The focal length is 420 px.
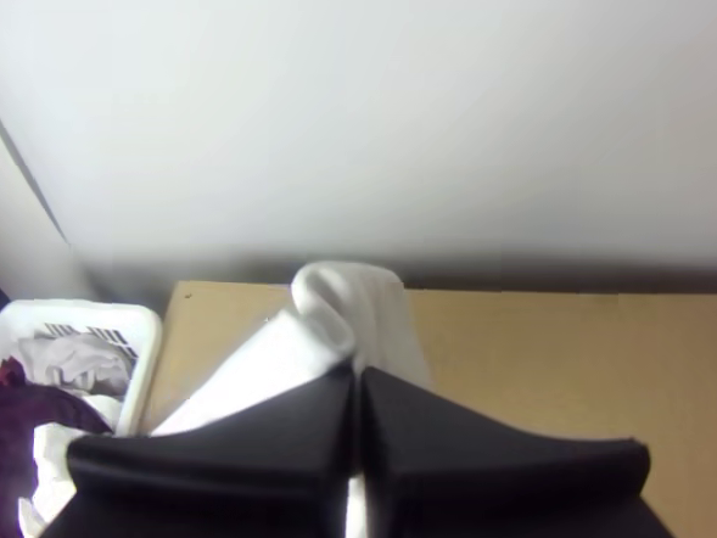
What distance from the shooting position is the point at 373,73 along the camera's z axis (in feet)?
1.436

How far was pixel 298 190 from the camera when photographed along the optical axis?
591mm

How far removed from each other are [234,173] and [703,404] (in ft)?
2.404

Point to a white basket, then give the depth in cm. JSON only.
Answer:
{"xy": [147, 352], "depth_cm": 48.0}

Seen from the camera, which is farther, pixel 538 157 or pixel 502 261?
pixel 502 261

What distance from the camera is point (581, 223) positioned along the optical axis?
0.571 m

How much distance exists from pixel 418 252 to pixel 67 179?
635 millimetres

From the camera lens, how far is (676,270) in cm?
61.7

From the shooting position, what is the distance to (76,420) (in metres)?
0.514

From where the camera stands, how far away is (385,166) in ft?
1.773

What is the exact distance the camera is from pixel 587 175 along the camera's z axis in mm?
503

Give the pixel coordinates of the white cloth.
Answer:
(365, 308)

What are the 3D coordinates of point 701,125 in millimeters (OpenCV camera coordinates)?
(462, -192, 400)

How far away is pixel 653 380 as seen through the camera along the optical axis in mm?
430

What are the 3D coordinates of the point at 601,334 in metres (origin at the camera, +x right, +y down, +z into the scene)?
(0.318, 0.085, 0.479)

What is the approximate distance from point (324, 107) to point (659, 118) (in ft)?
1.413

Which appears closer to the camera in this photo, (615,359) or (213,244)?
(615,359)

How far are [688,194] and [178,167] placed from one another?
779 millimetres

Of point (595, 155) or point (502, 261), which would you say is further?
point (502, 261)
